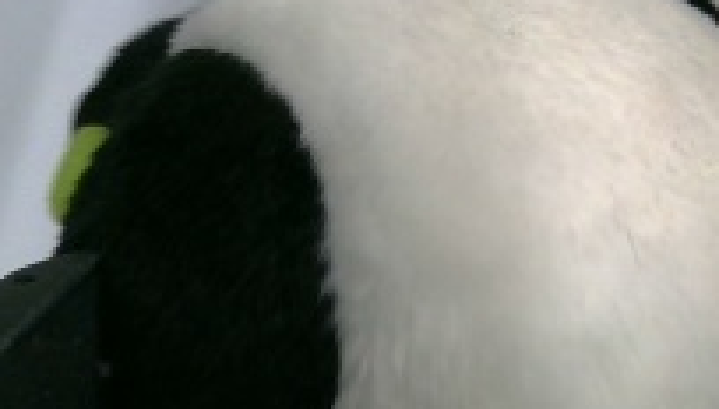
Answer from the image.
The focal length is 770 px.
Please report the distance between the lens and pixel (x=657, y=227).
About 8.2 centimeters from the camera.
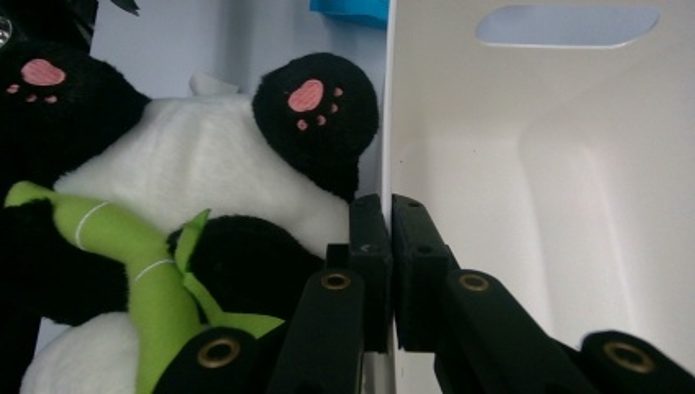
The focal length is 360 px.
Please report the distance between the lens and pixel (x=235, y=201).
About 13.9 centimeters from the camera.
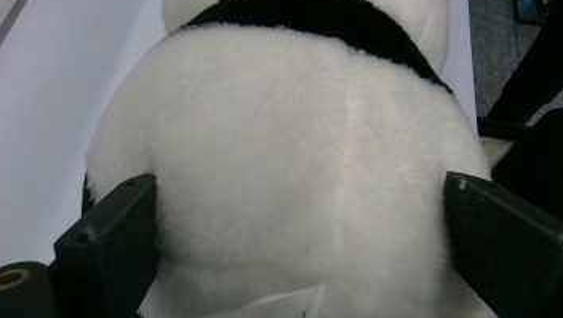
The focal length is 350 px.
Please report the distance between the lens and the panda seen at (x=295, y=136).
About 8.6 centimeters from the camera.
